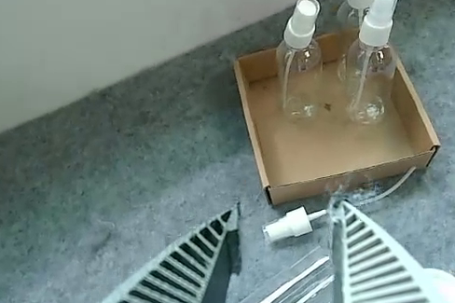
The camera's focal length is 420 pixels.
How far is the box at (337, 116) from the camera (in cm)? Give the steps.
Physical span ≈ 15.7 cm
Edges: (318, 37), (355, 186)
Span in pixels = √((355 − 318)² + (186 − 37)²) = 154 px
Depth = focal length × physical span / span in pixels = 420 × 15.7 / 154 = 42.8 cm
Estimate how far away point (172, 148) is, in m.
0.44
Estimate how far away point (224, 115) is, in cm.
44.7
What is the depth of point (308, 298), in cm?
34.9
